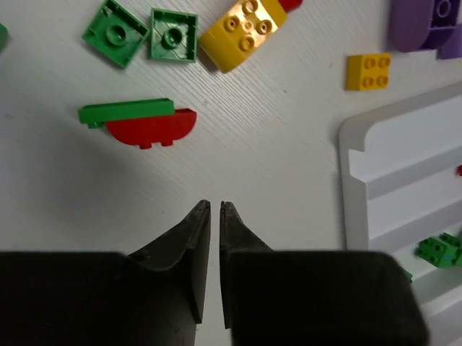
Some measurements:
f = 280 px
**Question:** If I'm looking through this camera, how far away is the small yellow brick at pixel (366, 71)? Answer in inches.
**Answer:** 10.0 in

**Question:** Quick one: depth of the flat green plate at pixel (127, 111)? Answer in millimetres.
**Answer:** 194 mm

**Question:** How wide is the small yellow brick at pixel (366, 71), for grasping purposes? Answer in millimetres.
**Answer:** 38 mm

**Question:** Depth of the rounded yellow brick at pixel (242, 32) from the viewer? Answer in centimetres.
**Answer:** 19.3 cm

